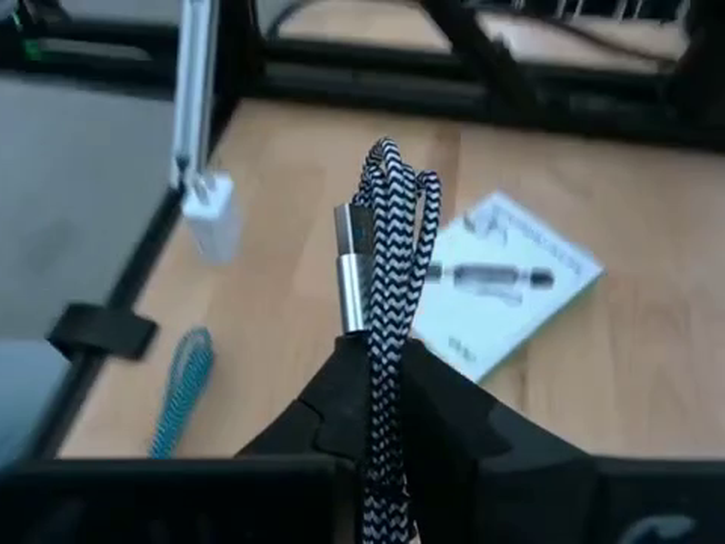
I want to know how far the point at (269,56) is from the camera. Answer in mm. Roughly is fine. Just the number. 418
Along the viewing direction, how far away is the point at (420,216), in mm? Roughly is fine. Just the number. 113
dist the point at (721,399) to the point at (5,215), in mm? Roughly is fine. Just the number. 1746
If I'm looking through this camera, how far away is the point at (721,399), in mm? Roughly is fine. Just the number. 270
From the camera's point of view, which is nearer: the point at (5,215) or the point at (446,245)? point at (446,245)
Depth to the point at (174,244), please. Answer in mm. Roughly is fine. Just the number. 318
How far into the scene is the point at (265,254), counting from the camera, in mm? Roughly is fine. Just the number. 315
